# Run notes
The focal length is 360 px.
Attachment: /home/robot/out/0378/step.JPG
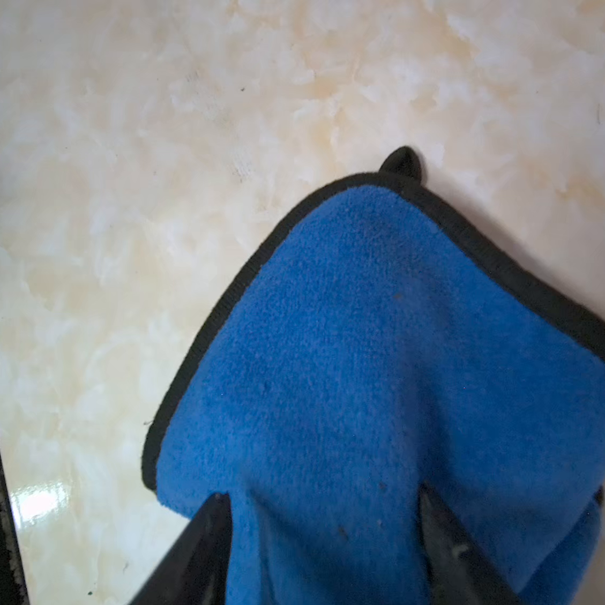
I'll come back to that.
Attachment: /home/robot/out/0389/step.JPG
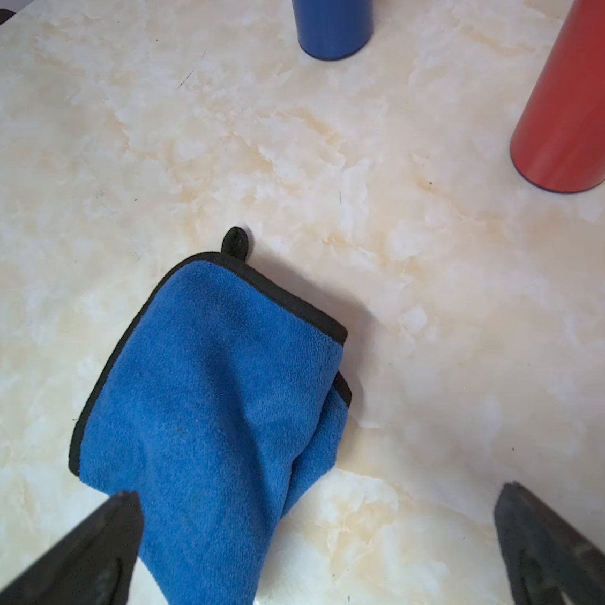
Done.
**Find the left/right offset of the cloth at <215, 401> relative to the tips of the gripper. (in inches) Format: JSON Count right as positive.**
{"right_in": -2.2}

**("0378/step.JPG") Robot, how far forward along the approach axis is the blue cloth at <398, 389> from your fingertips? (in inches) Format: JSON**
{"result_in": 0.6}

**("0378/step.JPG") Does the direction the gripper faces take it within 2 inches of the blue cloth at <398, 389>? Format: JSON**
{"result": true}

